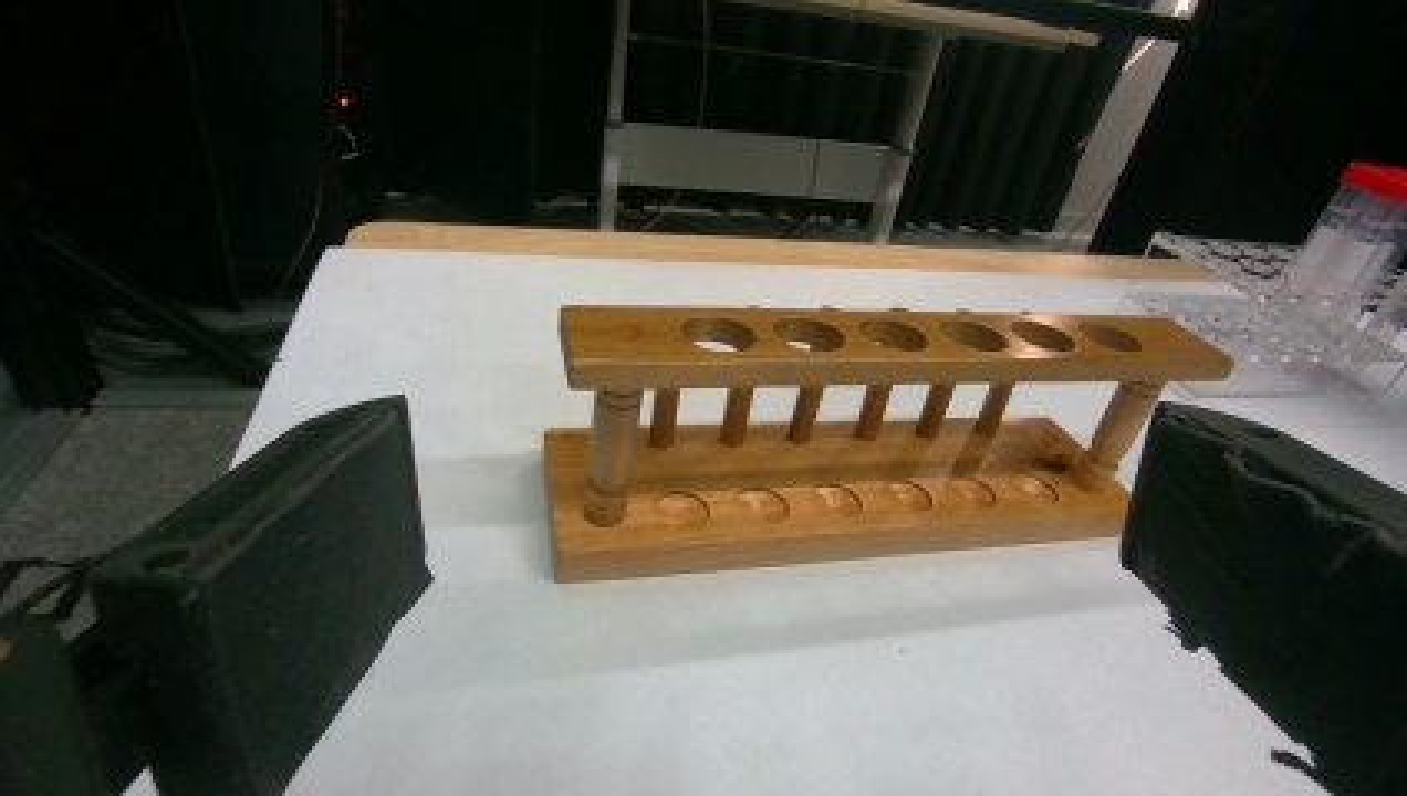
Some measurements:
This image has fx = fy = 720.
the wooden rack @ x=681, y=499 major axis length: 23.1 cm
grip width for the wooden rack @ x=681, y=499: 8.9 cm
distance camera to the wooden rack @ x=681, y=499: 26.0 cm
